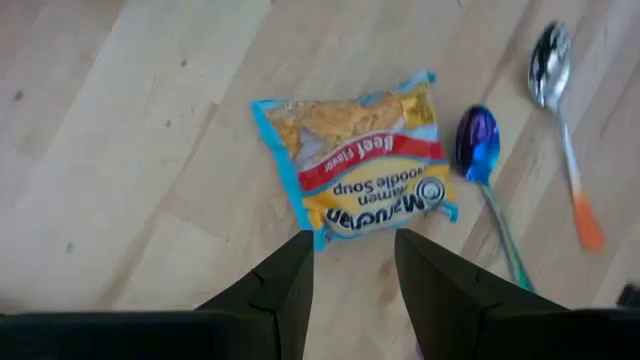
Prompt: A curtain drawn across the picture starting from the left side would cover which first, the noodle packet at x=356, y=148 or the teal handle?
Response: the noodle packet

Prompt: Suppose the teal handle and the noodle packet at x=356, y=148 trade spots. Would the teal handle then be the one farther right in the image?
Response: no

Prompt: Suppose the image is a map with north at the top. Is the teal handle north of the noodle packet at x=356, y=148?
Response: no

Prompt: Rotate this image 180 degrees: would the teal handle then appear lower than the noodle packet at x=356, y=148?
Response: no

